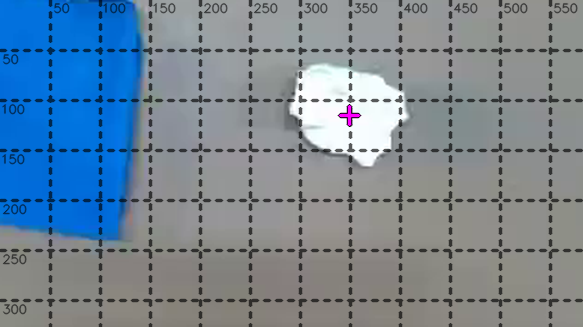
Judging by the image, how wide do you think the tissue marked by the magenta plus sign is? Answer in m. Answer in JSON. {"estimate_m": 0.084}
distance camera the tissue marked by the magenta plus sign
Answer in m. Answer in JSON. {"estimate_m": 0.547}
